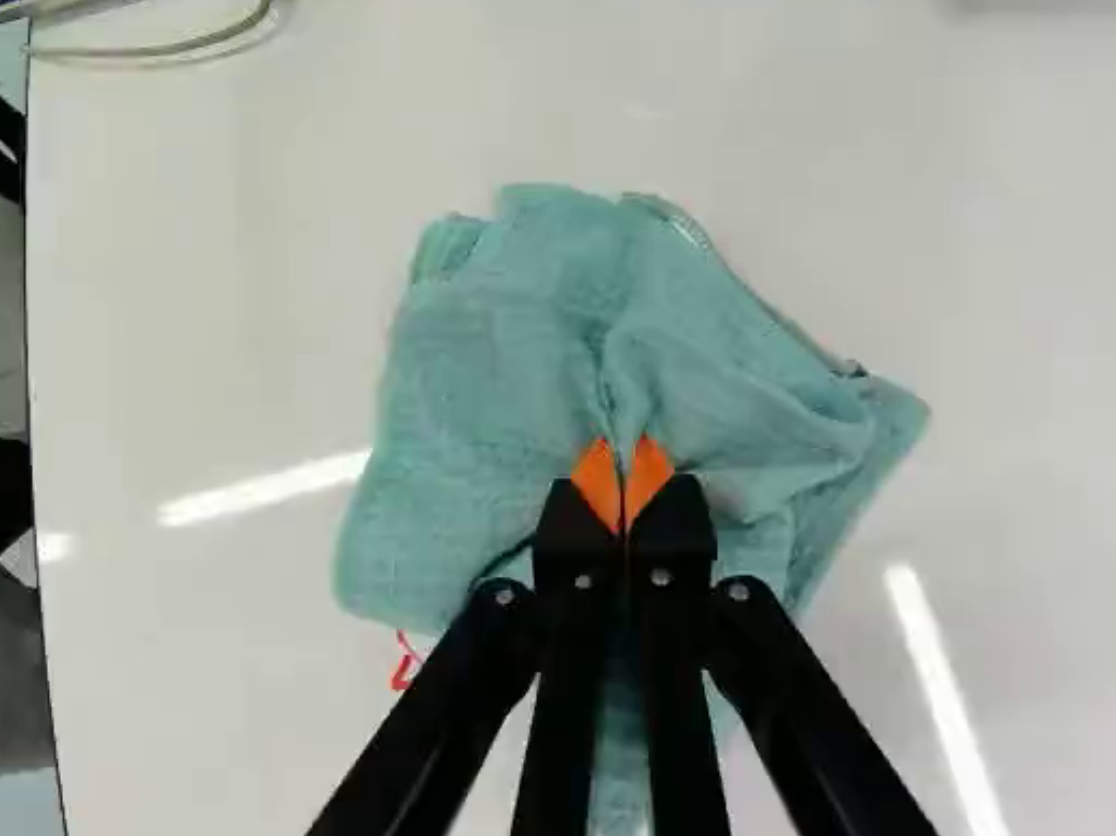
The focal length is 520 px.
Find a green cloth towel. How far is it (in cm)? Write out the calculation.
Pixel: (574, 319)
Endpoints: (384, 377), (867, 499)
Span in pixels = √((867 − 384)² + (499 − 377)²) = 498 px
Real span ≈ 18.4 cm
Depth = focal length × real span / span in pixels = 520 × 18.4 / 498 = 19.2 cm
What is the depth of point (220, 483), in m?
0.21
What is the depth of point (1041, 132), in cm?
25.2
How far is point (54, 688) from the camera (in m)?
0.19
